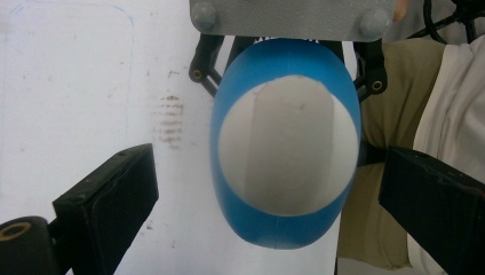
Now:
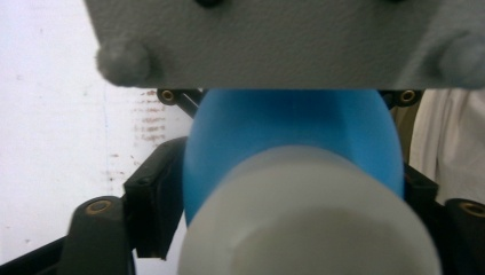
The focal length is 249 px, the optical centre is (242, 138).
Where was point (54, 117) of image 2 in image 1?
[79, 116]
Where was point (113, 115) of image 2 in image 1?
[134, 116]
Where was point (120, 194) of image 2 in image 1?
hidden
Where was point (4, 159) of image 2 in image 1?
[28, 153]
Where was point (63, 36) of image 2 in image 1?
[94, 42]
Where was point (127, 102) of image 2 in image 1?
[148, 105]
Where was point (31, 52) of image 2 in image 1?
[63, 56]
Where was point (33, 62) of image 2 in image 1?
[64, 65]
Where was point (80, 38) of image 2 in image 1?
[109, 45]
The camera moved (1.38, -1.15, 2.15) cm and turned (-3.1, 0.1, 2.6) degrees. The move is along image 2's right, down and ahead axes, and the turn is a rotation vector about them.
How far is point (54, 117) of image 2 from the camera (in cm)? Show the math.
In image 1: (79, 116)
Lens distortion: small
Without the rotation = (79, 116) rotated by (3.1, -0.1, -2.6) degrees = (76, 110)
Disparity in x = 76 - 54 = 22 px
Pixels from centre = 76 - 242 = -166 px
Depth = (focal length · move right - pixels from centre · move ahead) / disparity = (249 · 1.38 - (-166) · 2.15) / 22 = (343.62 - (-356.9)) / 22 = 700.52 / 22 = 31.8 cm
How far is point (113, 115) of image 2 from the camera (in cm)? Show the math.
In image 1: (134, 116)
Lens distortion: small
Without the rotation = (134, 116) rotated by (3.1, -0.1, -2.6) degrees = (132, 107)
Disparity in x = 132 - 113 = 19 px
Pixels from centre = 132 - 242 = -110 px
Depth = (focal length · move right - pixels from centre · move ahead) / disparity = (249 · 1.38 - (-110) · 2.15) / 19 = (343.62 - (-236.5)) / 19 = 580.12 / 19 = 30.5 cm
